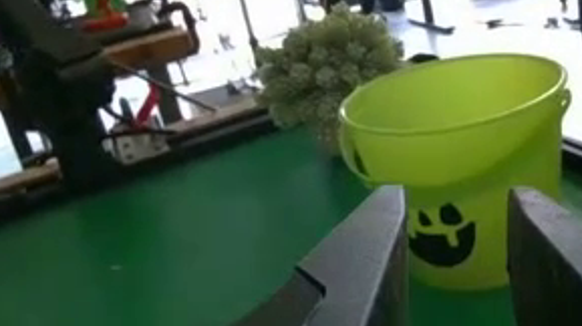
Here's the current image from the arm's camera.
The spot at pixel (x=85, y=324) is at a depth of 50.5 cm.
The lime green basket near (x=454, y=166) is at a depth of 32.0 cm.
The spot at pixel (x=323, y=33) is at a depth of 59.1 cm.
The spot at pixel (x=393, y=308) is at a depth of 8.7 cm.
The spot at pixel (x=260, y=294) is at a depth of 47.3 cm.
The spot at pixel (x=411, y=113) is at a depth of 42.1 cm.
